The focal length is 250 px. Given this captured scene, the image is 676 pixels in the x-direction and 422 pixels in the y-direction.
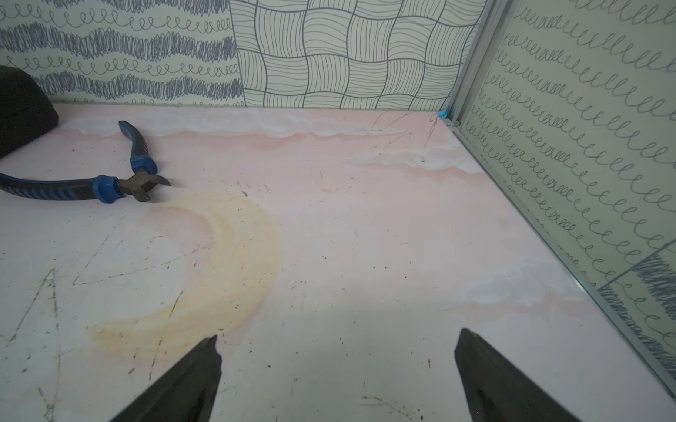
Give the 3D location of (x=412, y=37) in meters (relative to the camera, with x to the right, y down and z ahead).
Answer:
(0.119, -0.261, 0.397)

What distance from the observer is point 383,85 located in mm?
442

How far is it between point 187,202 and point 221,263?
83 mm

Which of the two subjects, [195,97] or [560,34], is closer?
[560,34]

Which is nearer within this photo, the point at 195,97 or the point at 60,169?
the point at 60,169

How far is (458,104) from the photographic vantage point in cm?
46.4

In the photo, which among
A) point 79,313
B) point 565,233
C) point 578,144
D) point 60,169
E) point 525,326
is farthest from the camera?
point 565,233

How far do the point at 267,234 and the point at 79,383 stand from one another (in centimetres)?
14.5

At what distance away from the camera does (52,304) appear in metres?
0.176

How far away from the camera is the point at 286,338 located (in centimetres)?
17.8

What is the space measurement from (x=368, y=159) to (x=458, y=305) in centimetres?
19.5

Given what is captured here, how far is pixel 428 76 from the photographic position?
1.458ft

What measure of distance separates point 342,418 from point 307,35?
1.401 ft

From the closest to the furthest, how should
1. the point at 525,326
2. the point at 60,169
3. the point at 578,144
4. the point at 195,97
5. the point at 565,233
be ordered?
the point at 525,326 < the point at 60,169 < the point at 578,144 < the point at 565,233 < the point at 195,97

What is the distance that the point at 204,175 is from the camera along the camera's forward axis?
281mm

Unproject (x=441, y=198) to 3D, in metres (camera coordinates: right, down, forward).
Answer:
(0.122, -0.015, 0.296)

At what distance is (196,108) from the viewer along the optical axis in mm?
370

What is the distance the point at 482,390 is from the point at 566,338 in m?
0.181

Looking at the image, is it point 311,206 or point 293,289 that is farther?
point 311,206

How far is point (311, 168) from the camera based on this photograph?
308 mm

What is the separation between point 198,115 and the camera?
1.178ft

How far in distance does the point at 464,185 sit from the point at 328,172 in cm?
17.2

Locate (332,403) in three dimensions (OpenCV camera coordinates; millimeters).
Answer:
(-4, 111, 156)
